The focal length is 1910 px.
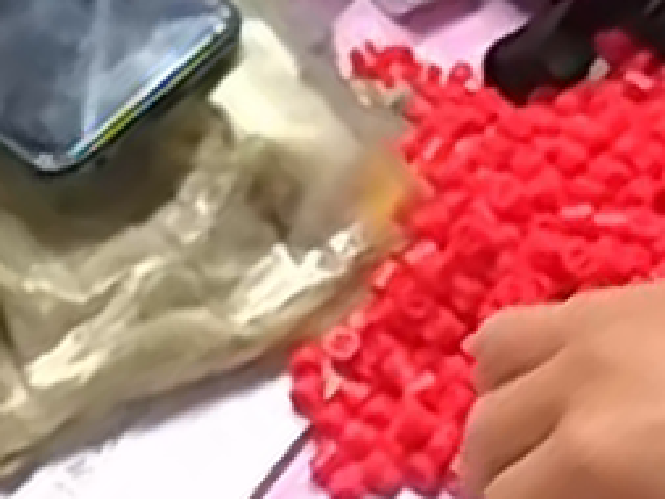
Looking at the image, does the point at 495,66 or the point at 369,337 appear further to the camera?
the point at 495,66

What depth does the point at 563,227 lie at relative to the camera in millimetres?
509

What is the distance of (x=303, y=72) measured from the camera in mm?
528

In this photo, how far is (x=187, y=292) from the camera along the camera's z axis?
19.46 inches

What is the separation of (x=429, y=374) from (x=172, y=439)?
69 mm

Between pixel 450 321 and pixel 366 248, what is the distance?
3.0cm

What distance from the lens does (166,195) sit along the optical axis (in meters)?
0.520

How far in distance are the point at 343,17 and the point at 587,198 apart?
13.7cm

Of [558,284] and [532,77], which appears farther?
[532,77]

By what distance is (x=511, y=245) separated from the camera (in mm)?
508

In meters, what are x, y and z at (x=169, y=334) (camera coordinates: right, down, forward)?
(-0.041, 0.021, 0.481)

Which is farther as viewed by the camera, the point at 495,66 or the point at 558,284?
the point at 495,66

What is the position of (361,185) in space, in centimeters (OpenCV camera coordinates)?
(0.8, -1.8, 51.9)

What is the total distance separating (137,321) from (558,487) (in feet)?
0.422

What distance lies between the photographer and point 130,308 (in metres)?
0.485

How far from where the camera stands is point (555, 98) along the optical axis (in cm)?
56.1

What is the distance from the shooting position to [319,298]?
0.507m

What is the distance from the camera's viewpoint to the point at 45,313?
1.580 ft

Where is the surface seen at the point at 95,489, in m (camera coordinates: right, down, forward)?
(-0.059, 0.060, 0.478)

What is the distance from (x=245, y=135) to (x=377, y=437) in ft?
0.285

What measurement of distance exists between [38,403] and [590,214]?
0.508 feet
